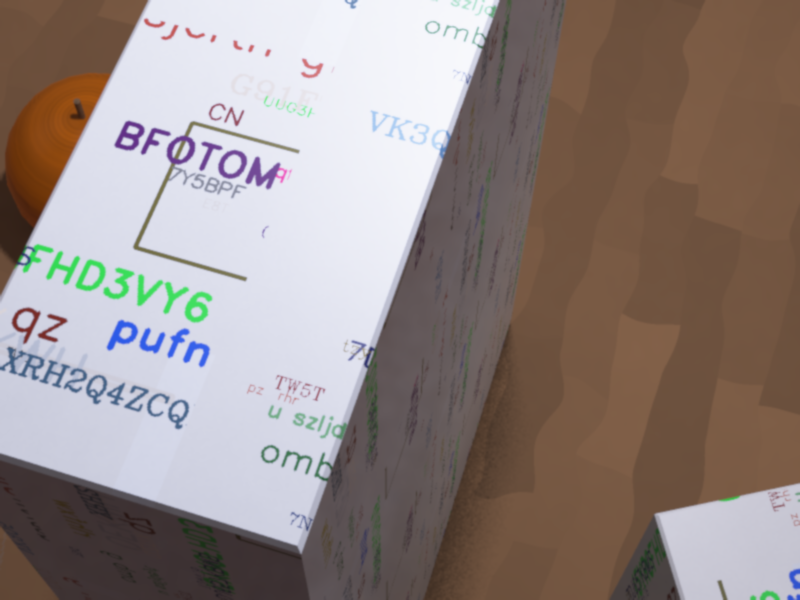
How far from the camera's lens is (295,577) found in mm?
210

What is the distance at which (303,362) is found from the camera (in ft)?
0.689

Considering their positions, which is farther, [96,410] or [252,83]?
[252,83]

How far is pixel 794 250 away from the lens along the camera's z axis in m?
0.576

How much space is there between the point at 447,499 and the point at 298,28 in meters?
0.274

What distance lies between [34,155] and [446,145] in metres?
0.331

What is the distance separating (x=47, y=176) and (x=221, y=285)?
32.7cm

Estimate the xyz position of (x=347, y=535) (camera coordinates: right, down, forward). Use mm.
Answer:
(-9, 41, 243)

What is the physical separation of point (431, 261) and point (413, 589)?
21.6cm

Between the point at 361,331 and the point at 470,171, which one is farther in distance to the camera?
the point at 470,171

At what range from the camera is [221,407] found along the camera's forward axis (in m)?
0.207

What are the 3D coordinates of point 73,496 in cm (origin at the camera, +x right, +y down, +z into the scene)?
(-4.8, 2.9, 20.9)

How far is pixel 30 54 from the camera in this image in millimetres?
619

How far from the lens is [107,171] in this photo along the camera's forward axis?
225 mm

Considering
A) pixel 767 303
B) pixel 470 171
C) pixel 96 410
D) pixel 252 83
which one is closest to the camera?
pixel 96 410

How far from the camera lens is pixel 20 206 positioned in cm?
54.0

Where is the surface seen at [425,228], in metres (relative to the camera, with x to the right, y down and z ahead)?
(0.004, -0.012, 0.231)

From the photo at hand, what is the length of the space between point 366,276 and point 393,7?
2.05 inches

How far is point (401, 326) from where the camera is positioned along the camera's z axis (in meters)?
0.235

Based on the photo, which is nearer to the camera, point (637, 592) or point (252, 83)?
point (252, 83)

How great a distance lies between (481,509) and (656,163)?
17.1cm

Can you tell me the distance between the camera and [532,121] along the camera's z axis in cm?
38.7

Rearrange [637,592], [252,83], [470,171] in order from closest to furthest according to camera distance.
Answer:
[252,83] → [470,171] → [637,592]
